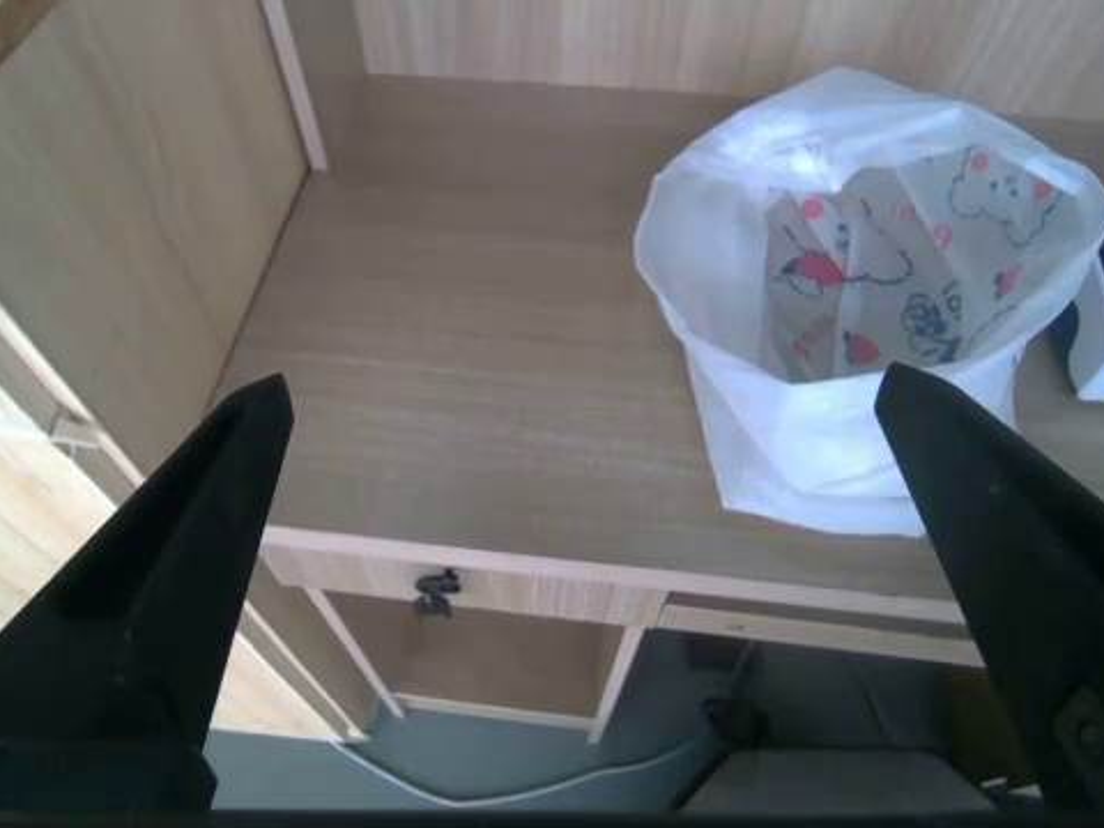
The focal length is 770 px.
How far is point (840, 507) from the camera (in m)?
0.416
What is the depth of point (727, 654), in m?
1.122
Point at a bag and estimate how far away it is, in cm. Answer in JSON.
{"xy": [870, 233], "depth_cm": 57.8}
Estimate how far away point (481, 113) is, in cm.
68.5
